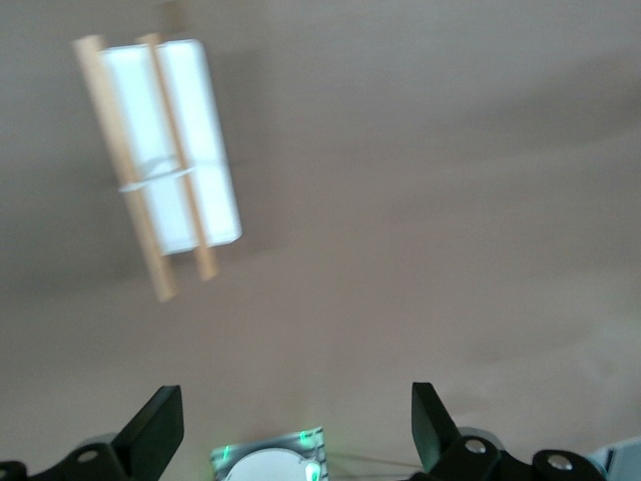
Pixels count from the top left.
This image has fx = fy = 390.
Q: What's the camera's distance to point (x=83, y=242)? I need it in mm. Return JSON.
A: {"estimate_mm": 489}
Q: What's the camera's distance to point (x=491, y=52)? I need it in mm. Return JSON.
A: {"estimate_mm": 499}
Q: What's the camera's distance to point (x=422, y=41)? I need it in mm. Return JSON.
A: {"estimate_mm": 478}
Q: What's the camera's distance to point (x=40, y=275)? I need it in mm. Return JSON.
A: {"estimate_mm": 494}
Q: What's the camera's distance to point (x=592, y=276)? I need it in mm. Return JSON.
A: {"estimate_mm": 675}
